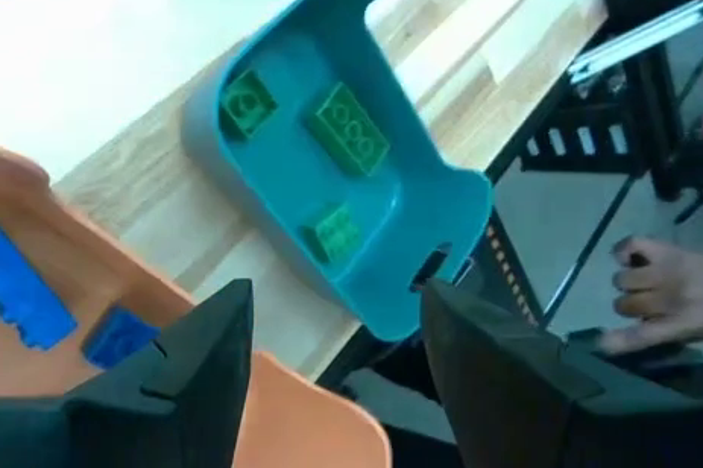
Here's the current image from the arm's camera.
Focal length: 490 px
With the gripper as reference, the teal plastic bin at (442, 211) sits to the right.
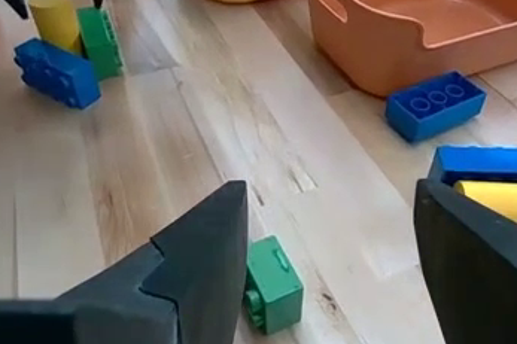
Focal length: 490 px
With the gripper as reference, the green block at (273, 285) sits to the left.
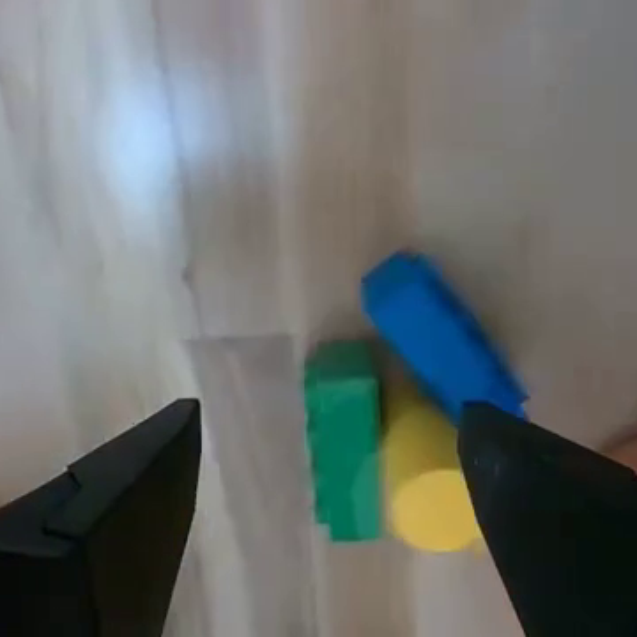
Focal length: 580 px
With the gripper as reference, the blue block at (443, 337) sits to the right.
